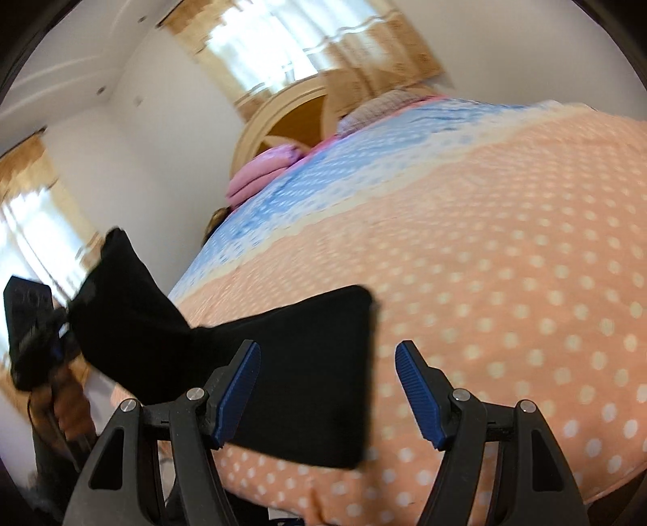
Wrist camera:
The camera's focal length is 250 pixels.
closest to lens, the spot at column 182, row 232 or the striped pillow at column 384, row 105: The striped pillow at column 384, row 105.
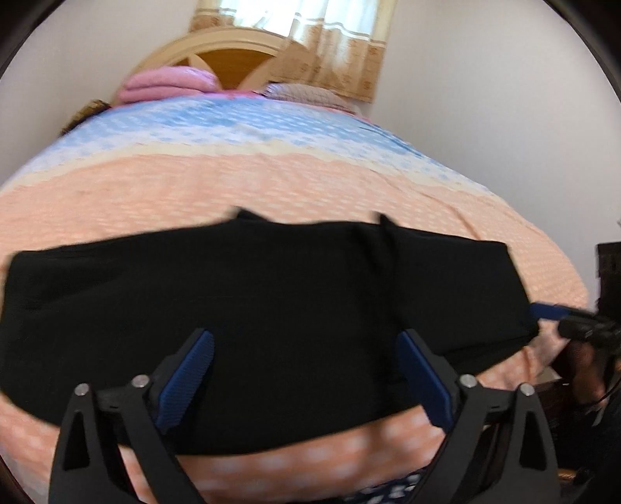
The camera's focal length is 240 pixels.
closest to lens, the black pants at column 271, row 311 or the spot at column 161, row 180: The black pants at column 271, row 311.
